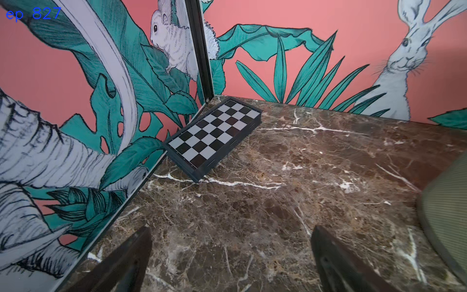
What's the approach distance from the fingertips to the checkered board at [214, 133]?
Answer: around 30.2 cm
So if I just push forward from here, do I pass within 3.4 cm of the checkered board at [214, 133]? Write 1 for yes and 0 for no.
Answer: 0
